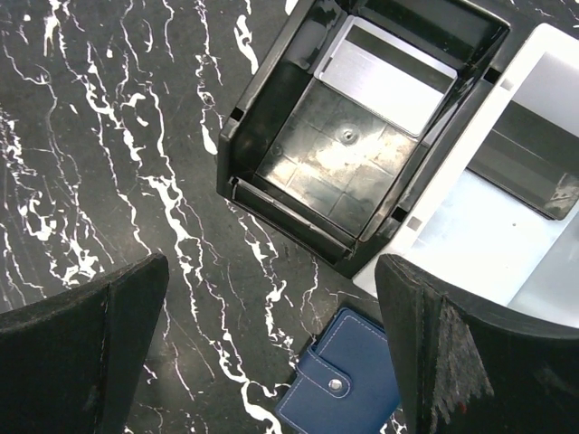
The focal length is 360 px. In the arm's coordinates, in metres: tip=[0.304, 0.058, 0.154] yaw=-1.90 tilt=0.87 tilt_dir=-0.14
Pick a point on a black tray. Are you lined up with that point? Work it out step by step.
Black tray: at (354, 153)
Going straight down, the gripper lands at: (306, 240)
Error right in the picture ≈ 0.032 m
Error up in the picture ≈ 0.066 m
Picture right, in the arm's axes = (cos(yaw), sin(yaw)) = (cos(-1.90), sin(-1.90)) = (-0.323, -0.946)
Picture up, in the arm's axes = (-sin(yaw), cos(yaw)) = (0.946, -0.323)
Move = error right * picture right + error up * picture up = 0.032 * (-0.323, -0.946) + 0.066 * (0.946, -0.323) = (0.052, -0.052) m
Target = tip + move = (0.304, 0.058) + (0.052, -0.052) = (0.356, 0.006) m
Length of the move = sqrt(0.052^2 + (-0.052)^2) = 0.074 m
Lined up (within 0.02 m)? 0.074 >= 0.02, so no
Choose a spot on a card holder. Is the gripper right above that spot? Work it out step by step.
Card holder: at (344, 385)
Going straight down, the gripper lands at: (306, 240)
Error right in the picture ≈ 0.027 m
Error up in the picture ≈ -0.109 m
Picture right, in the arm's axes = (cos(yaw), sin(yaw)) = (cos(-1.90), sin(-1.90)) = (-0.323, -0.946)
Picture up, in the arm's axes = (-sin(yaw), cos(yaw)) = (0.946, -0.323)
Move = error right * picture right + error up * picture up = 0.027 * (-0.323, -0.946) + (-0.109) * (0.946, -0.323) = (-0.112, 0.010) m
Target = tip + move = (0.304, 0.058) + (-0.112, 0.010) = (0.192, 0.068) m
Length of the move = sqrt((-0.112)^2 + 0.010^2) = 0.112 m
Lined up (within 0.02 m)? 0.112 >= 0.02, so no
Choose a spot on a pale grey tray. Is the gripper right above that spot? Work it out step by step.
Pale grey tray: at (506, 208)
Going straight down, the gripper lands at: (306, 240)
Error right in the picture ≈ 0.144 m
Error up in the picture ≈ 0.024 m
Picture right, in the arm's axes = (cos(yaw), sin(yaw)) = (cos(-1.90), sin(-1.90)) = (-0.323, -0.946)
Picture up, in the arm's axes = (-sin(yaw), cos(yaw)) = (0.946, -0.323)
Move = error right * picture right + error up * picture up = 0.144 * (-0.323, -0.946) + 0.024 * (0.946, -0.323) = (-0.024, -0.144) m
Target = tip + move = (0.304, 0.058) + (-0.024, -0.144) = (0.280, -0.086) m
Length of the move = sqrt((-0.024)^2 + (-0.144)^2) = 0.146 m
Lined up (within 0.02 m)? 0.146 >= 0.02, so no
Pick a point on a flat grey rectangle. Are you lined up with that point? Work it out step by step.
Flat grey rectangle: at (388, 81)
Going straight down, the gripper lands at: (306, 240)
Error right in the picture ≈ 0.057 m
Error up in the picture ≈ 0.118 m
Picture right, in the arm's axes = (cos(yaw), sin(yaw)) = (cos(-1.90), sin(-1.90)) = (-0.323, -0.946)
Picture up, in the arm's axes = (-sin(yaw), cos(yaw)) = (0.946, -0.323)
Move = error right * picture right + error up * picture up = 0.057 * (-0.323, -0.946) + 0.118 * (0.946, -0.323) = (0.093, -0.092) m
Target = tip + move = (0.304, 0.058) + (0.093, -0.092) = (0.397, -0.034) m
Length of the move = sqrt(0.093^2 + (-0.092)^2) = 0.131 m
Lined up (within 0.02 m)? 0.131 >= 0.02, so no
